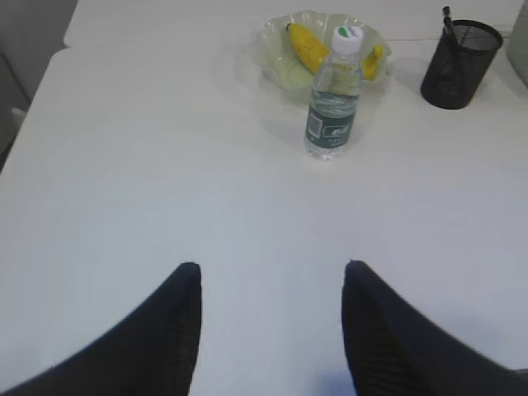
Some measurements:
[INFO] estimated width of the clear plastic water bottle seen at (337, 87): 2 inches
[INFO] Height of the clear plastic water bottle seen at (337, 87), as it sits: 7 inches
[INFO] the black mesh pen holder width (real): 3 inches
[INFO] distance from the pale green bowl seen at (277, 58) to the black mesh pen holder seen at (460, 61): 11 inches
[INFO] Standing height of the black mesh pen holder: 4 inches
